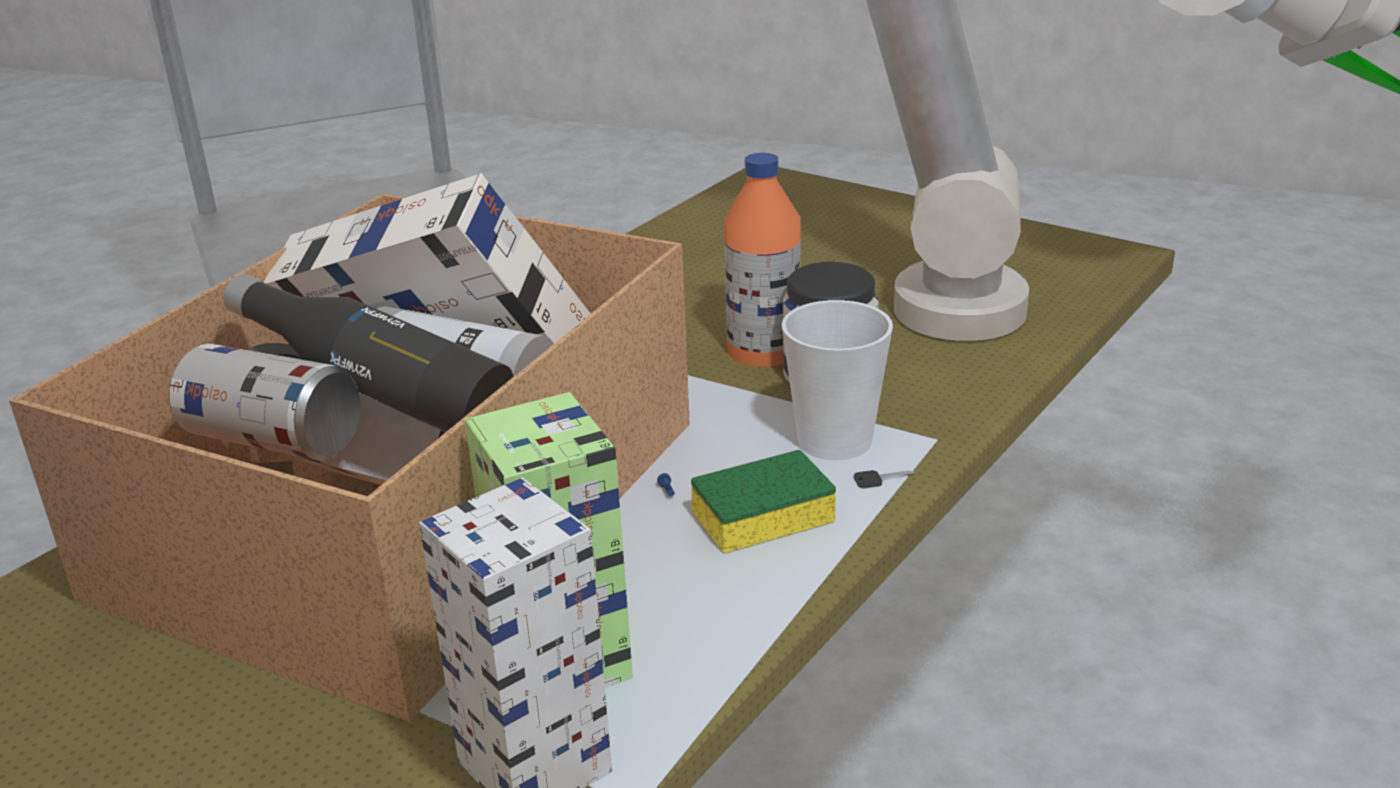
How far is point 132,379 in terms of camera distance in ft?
3.253

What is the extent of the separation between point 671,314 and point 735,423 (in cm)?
12.9

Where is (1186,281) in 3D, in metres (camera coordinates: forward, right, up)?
(2.863, 1.025, 0.237)

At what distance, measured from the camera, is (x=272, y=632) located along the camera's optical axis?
2.928 feet

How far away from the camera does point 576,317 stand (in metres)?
1.103

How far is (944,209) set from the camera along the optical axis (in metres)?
1.239

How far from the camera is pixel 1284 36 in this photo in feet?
3.900

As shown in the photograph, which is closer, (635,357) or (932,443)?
(635,357)

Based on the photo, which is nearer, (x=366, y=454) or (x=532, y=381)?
(x=532, y=381)

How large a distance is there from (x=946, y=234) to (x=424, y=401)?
0.547 meters

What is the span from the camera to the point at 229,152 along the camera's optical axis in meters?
3.780

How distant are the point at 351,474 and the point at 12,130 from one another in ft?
11.547

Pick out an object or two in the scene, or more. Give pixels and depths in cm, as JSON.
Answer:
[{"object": "cup", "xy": [836, 376], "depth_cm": 107.0}, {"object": "bottle", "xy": [375, 351], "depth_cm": 94.2}]

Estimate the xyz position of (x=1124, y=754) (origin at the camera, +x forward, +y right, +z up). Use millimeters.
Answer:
(1696, 530, -450)

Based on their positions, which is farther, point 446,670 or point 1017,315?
point 1017,315

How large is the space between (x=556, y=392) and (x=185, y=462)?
0.818 ft

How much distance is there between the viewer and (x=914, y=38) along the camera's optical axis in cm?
118.4

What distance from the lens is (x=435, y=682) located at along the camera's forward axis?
88.8cm
